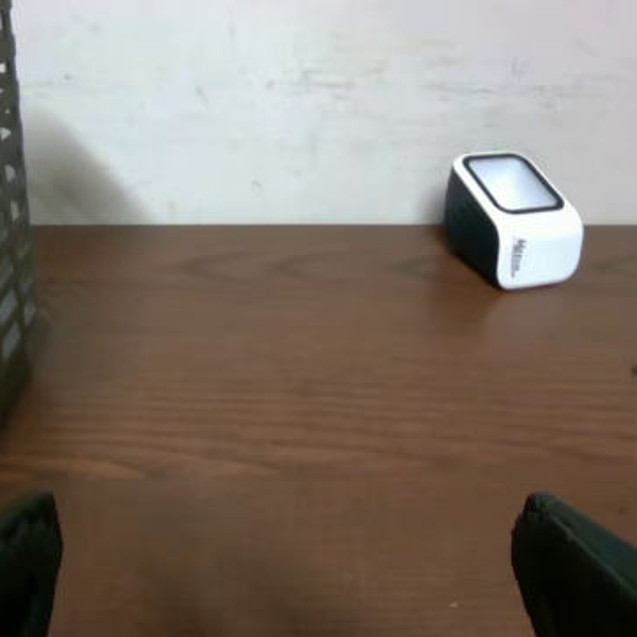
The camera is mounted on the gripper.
<question>Is the width of the white barcode scanner above 5.1 centimetres?
A: No
B: Yes</question>
<answer>B</answer>
